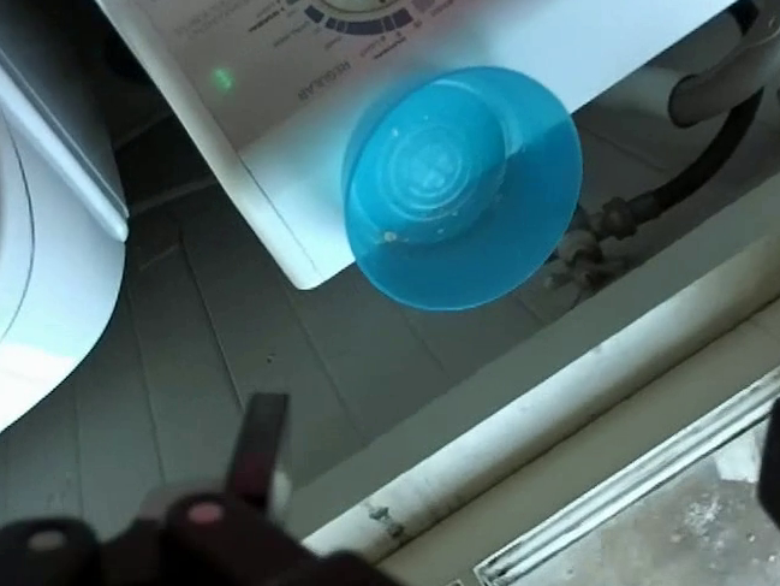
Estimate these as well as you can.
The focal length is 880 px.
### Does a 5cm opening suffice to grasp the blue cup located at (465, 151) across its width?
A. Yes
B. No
B

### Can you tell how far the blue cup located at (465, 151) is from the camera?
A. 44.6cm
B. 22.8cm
A

